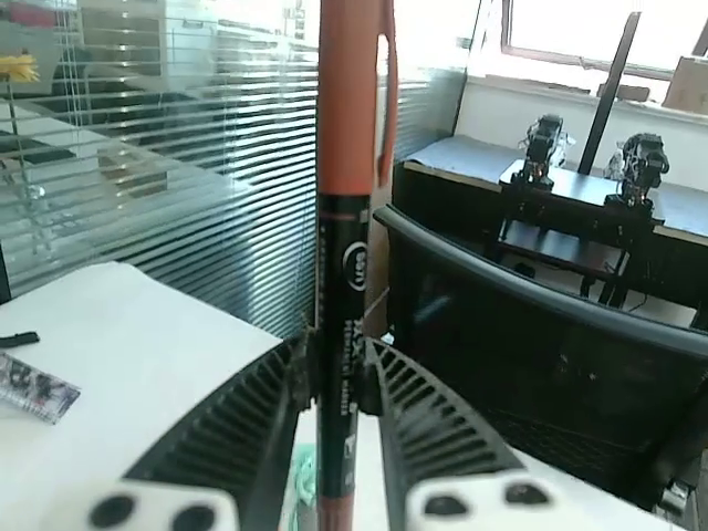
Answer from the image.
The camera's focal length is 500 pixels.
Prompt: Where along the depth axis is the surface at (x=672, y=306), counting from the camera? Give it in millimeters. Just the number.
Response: 1871

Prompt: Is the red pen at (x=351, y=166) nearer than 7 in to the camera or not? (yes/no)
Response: Yes.

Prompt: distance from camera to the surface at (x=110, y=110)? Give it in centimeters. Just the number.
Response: 79

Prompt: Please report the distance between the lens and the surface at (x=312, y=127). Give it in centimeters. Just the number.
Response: 125

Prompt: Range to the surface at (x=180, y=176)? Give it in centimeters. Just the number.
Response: 95

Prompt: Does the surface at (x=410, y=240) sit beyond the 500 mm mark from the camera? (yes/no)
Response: Yes.

